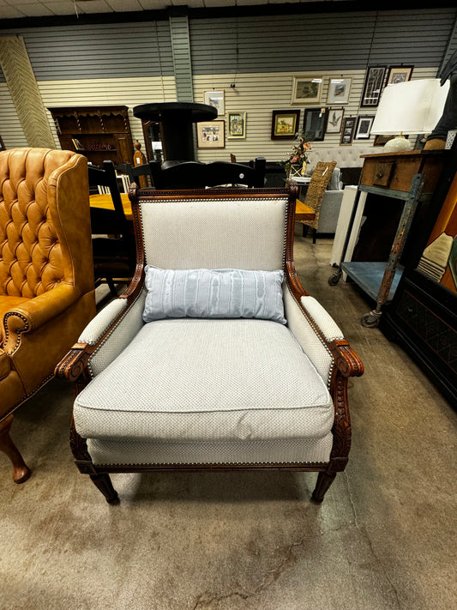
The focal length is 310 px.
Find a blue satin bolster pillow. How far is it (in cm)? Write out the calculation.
Position in the image: (213, 294)
Edges: (147, 294), (280, 294)
Size in pixels = 280 - 147 = 133 px
True size ≈ 46.4 cm
Depth = focal length × true size / size in pixels = 310 × 46.4 / 133 = 108.2 cm
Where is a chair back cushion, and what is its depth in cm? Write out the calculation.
Position in the image: (215, 230)
Edges: (143, 230), (284, 232)
Size in pixels = √((284 - 143)² + (232 - 230)²) = 141 px
True size ≈ 51.0 cm
Depth = focal length × true size / size in pixels = 310 × 51.0 / 141 = 112.1 cm
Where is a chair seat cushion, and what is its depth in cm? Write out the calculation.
Position in the image: (207, 385)
Edges: (76, 398), (323, 383)
Size in pixels = √((323 - 76)² + (398 - 383)²) = 247 px
True size ≈ 63.2 cm
Depth = focal length × true size / size in pixels = 310 × 63.2 / 247 = 79.3 cm
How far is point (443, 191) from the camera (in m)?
1.274
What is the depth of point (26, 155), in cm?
115.5
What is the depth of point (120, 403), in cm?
75.5
